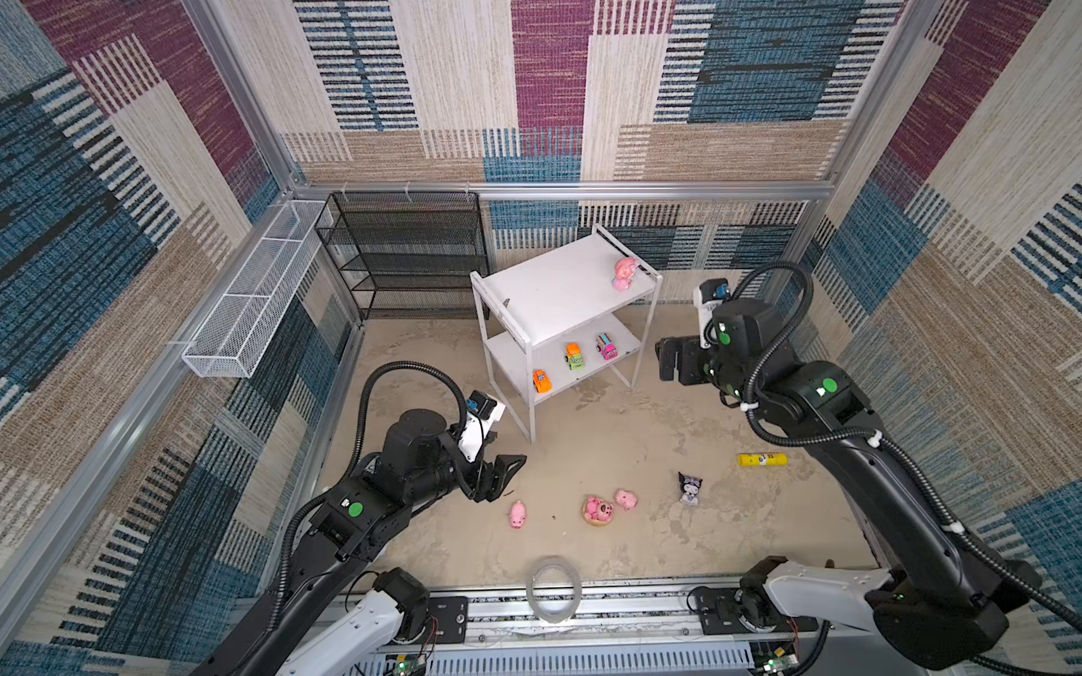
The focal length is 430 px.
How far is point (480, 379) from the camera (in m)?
1.081
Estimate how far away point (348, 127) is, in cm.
85.9
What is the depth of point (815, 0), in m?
0.722
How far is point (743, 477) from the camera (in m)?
0.918
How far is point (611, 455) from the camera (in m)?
0.941
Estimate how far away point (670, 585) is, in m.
0.806
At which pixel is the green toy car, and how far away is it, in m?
(573, 356), 0.882 m
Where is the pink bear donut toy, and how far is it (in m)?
(597, 512), 0.837 m
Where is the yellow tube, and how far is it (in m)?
(745, 460), 0.914 m
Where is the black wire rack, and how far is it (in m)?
(400, 254), 1.120 m
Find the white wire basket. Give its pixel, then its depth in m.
(231, 339), 0.720 m
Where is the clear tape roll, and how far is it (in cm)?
(570, 569), 77.5 cm
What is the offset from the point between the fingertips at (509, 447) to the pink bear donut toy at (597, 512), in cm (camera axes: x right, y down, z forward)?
16.1, 16.0, 14.7
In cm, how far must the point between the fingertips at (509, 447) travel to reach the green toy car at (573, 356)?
26.6
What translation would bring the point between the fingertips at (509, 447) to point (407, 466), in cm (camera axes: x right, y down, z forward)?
-10.1, -2.3, -19.6
